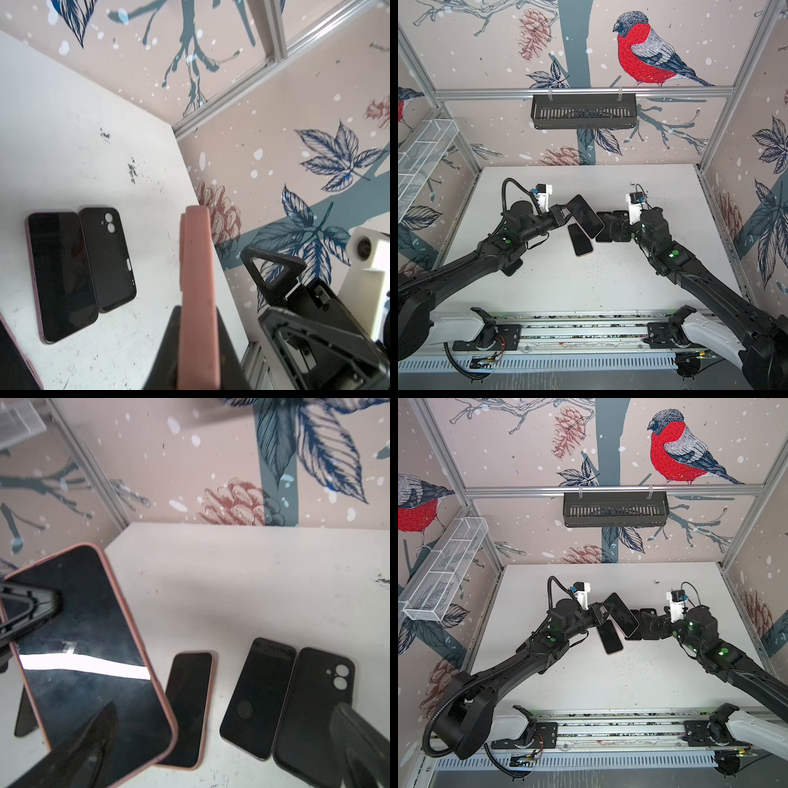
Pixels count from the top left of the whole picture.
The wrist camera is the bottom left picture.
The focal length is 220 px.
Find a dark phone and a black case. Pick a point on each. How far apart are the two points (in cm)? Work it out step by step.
Dark phone: pixel (258, 695), depth: about 30.9 cm
Black case: pixel (316, 702), depth: about 28.7 cm
Difference across the image: about 7.3 cm
Depth difference = 30.9 - 28.7 = 2.2 cm
Total distance = sqrt(difference across the image^2 + depth difference^2) = sqrt(7.3^2 + 2.2^2) = 7.6 cm
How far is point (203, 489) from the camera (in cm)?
60.7
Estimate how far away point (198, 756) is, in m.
0.277
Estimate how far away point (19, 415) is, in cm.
49.5
